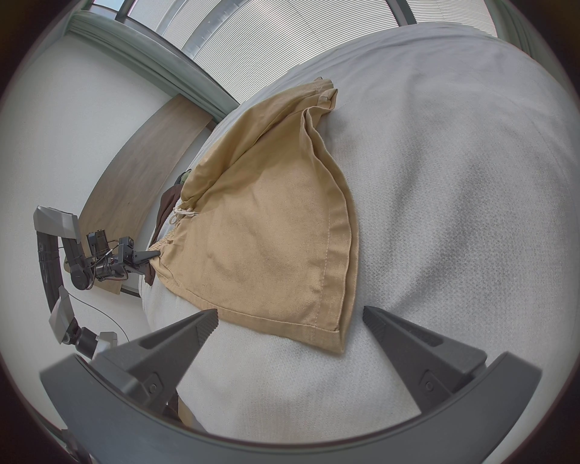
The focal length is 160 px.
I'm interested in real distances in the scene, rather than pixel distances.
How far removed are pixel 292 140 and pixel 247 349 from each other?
223mm

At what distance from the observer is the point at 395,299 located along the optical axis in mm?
70

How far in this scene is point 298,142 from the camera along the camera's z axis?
0.172 m

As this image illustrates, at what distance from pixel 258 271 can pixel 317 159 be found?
0.359 feet

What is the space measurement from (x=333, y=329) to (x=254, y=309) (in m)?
0.073

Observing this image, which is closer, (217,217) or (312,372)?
(312,372)

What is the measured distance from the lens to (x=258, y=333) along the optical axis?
11.3 centimetres

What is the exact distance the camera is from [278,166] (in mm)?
191

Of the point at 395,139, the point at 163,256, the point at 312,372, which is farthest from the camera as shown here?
the point at 163,256

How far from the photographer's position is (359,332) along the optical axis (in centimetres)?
7.4

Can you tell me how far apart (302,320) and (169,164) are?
1245mm

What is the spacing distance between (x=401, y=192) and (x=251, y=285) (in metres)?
0.145

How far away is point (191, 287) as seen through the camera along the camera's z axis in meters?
0.219

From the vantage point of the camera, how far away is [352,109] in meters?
0.156

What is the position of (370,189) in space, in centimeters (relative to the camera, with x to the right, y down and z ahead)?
(5.9, -3.1, 10.5)

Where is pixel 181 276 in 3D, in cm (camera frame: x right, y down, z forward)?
(-21.0, 8.6, 26.1)

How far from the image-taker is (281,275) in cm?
12.6

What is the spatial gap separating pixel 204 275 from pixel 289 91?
268 millimetres

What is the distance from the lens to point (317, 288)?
10.1 cm

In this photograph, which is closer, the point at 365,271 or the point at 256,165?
the point at 365,271

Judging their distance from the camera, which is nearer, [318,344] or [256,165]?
[318,344]

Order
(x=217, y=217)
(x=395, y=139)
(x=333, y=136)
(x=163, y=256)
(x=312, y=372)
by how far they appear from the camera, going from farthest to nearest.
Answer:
(x=163, y=256), (x=217, y=217), (x=333, y=136), (x=395, y=139), (x=312, y=372)

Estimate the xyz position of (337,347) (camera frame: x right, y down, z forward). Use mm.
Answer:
(28, 67, 77)
